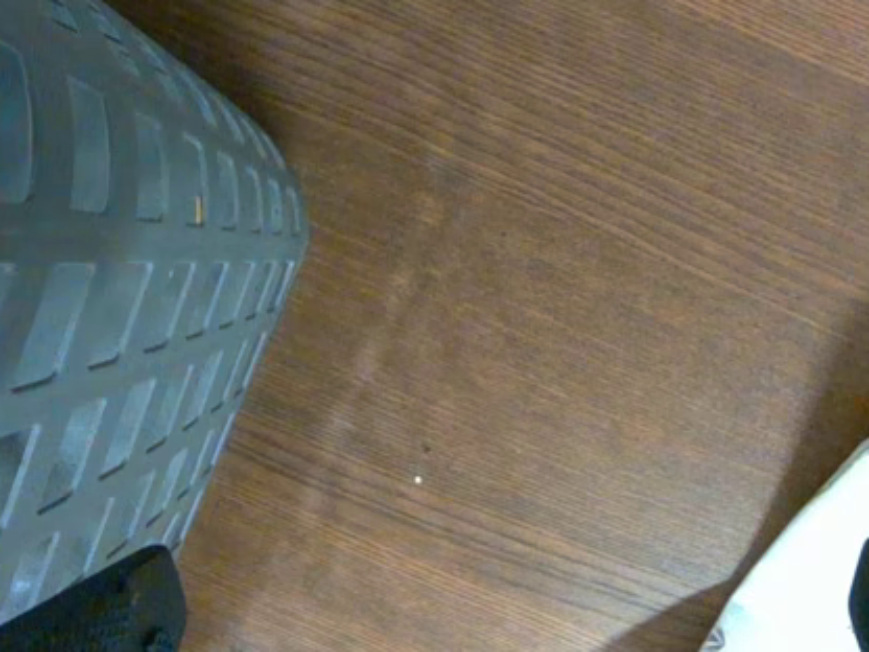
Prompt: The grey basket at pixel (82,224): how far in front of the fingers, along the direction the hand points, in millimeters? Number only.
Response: 52

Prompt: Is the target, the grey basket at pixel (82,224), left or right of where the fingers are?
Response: left

